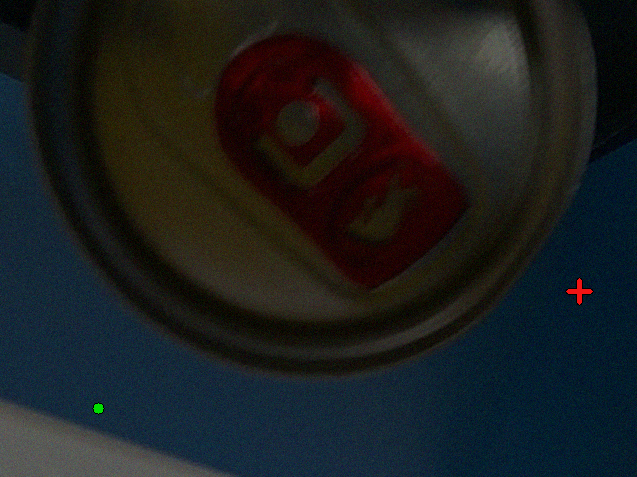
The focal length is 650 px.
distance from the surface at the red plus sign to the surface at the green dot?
16.2 centimetres
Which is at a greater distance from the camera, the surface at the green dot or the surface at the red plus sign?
the surface at the green dot
